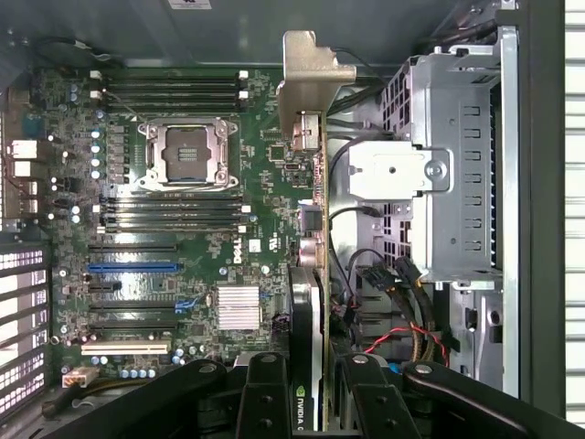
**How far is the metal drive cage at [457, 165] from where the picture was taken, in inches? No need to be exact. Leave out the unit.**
12

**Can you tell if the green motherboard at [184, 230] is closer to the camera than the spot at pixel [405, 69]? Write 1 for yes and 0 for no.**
0

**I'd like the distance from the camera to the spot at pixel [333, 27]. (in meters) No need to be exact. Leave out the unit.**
0.30

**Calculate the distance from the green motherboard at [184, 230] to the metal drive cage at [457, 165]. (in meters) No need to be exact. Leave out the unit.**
0.27

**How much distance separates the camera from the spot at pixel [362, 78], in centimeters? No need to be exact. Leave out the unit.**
39

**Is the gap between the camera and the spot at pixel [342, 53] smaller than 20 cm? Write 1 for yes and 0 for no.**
0

